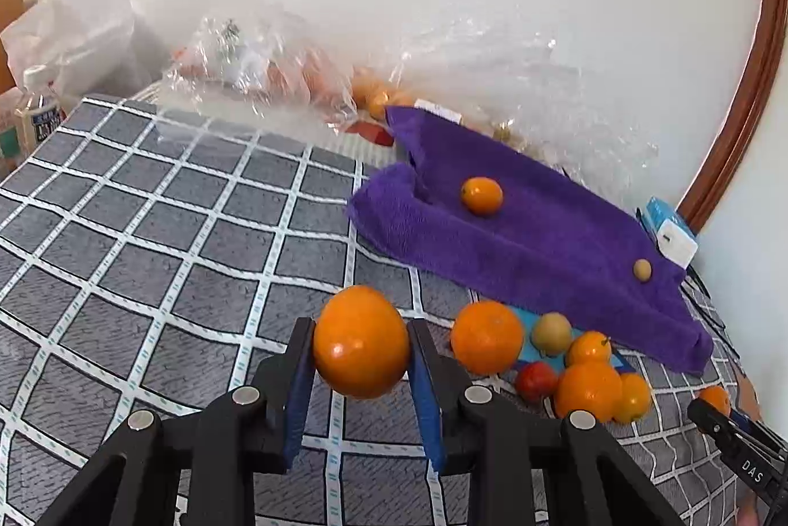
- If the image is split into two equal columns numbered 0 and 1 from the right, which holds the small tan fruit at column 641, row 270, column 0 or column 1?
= column 0
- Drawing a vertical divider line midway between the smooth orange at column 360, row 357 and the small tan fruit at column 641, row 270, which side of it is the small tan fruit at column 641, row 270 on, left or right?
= right
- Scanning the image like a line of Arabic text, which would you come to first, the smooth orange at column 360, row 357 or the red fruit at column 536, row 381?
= the red fruit
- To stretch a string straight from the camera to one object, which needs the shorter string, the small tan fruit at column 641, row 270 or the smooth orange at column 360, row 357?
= the smooth orange
